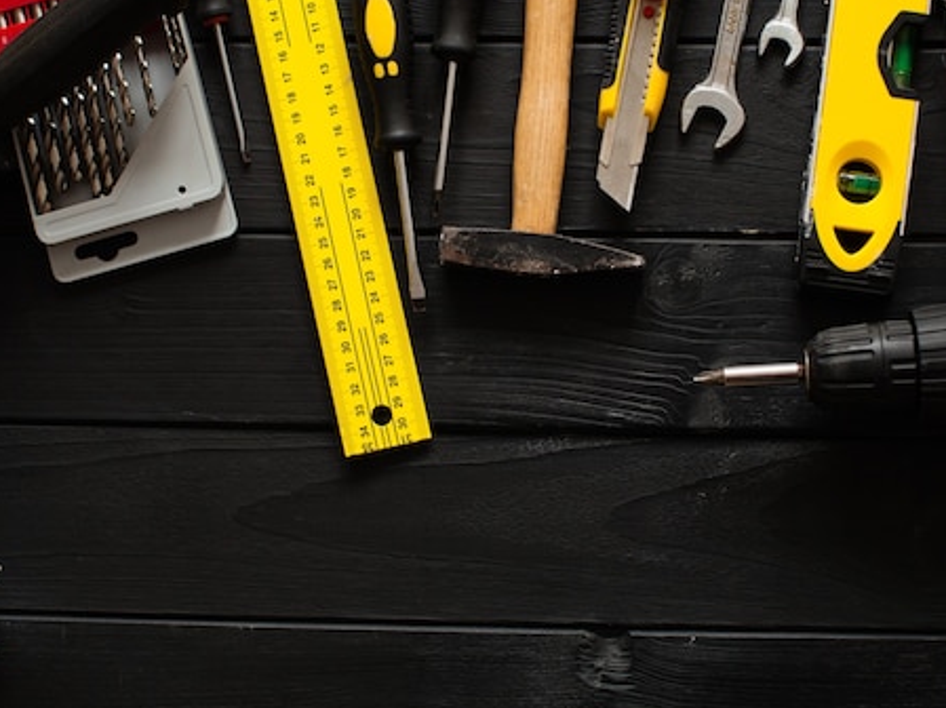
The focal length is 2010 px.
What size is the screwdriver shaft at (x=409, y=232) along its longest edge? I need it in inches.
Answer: 2.9 inches.
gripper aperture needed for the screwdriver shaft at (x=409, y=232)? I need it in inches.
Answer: 0.2 inches.
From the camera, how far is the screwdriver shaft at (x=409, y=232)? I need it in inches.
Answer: 36.1 inches.
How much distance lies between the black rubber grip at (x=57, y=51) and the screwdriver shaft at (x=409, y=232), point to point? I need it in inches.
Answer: 6.9 inches.
